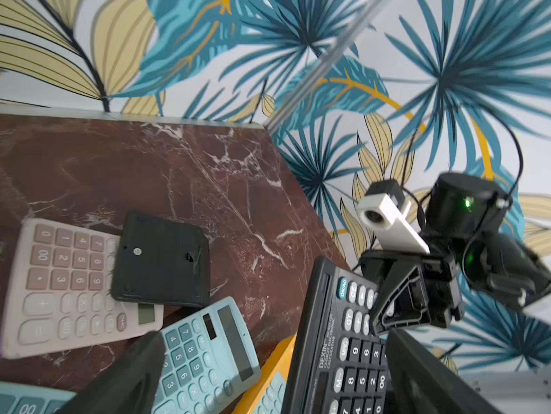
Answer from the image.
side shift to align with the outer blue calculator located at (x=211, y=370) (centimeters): left by 8
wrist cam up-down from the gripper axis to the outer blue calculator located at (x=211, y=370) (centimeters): down by 24
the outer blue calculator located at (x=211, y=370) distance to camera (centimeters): 31
